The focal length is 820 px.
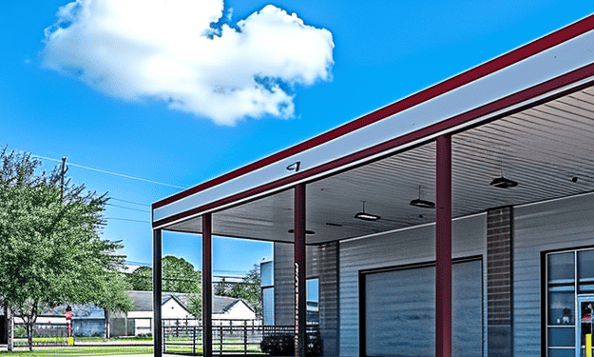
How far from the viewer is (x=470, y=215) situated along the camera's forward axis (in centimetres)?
3050

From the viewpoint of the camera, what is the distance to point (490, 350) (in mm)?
27967

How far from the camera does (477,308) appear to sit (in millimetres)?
29816

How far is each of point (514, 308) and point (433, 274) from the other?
647 centimetres

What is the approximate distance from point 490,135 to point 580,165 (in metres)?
4.17

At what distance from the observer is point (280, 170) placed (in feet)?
85.1

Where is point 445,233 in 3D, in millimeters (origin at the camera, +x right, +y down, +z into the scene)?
(3387, 1257, 18399)

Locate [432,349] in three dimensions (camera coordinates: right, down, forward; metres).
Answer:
(5.56, 6.99, 32.65)

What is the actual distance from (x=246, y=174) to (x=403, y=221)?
815 cm

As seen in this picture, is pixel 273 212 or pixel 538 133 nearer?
pixel 538 133

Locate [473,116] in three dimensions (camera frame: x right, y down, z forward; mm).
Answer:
(3851, -1337, 17681)

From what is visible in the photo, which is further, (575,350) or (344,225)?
(344,225)

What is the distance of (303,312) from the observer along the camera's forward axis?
1001 inches

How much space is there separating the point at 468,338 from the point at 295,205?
9.27 meters

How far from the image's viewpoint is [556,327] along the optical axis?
26304 millimetres

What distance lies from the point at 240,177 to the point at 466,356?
10739 millimetres

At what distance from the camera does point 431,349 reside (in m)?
32.8

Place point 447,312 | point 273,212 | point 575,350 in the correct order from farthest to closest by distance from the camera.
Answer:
point 273,212
point 575,350
point 447,312

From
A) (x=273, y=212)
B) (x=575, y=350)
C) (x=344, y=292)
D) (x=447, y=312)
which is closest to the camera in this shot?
(x=447, y=312)

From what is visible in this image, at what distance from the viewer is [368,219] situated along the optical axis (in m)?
32.1

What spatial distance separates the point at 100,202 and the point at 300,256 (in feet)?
88.0

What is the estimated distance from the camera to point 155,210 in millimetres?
35708
